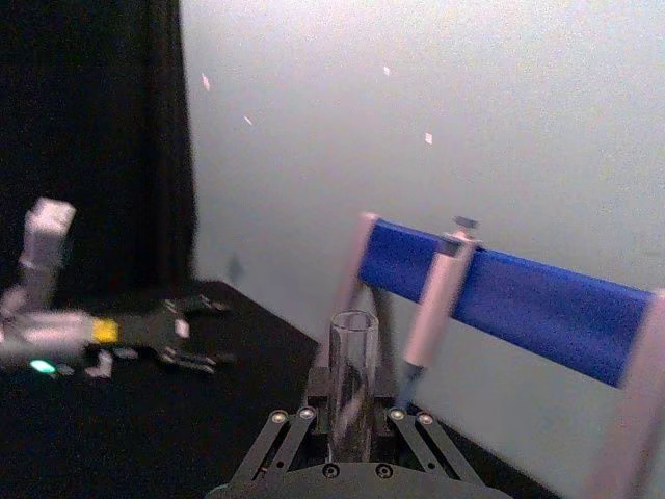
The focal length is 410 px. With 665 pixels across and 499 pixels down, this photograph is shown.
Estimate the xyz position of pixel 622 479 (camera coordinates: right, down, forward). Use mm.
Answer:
(190, 149, 264)

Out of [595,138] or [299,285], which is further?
[299,285]

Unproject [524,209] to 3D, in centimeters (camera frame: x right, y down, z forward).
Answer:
(20.6, -4.3, 43.2)

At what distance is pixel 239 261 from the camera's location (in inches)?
35.95

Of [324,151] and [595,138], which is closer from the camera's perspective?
[595,138]

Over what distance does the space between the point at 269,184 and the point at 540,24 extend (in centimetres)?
51.3

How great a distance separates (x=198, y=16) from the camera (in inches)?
35.09

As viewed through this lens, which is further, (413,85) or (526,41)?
(413,85)

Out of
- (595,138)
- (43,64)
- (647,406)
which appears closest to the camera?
(647,406)

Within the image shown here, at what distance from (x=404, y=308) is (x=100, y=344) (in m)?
0.375

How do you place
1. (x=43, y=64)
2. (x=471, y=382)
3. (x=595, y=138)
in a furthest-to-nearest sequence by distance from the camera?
(x=43, y=64) > (x=471, y=382) > (x=595, y=138)

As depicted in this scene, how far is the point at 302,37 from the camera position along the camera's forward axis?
656 mm

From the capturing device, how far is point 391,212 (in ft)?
1.874

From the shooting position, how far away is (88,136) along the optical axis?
2.962 feet

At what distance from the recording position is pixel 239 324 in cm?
76.9

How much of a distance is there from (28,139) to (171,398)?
0.661 meters

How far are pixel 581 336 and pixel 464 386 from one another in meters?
0.248

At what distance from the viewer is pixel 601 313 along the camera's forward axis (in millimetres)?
286

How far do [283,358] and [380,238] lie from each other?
0.325 metres

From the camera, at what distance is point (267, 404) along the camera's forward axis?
1.805 feet

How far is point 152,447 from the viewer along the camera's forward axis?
461mm

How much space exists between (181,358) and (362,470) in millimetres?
370

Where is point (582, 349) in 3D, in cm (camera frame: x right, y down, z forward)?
(18.2, 7.2, 29.2)
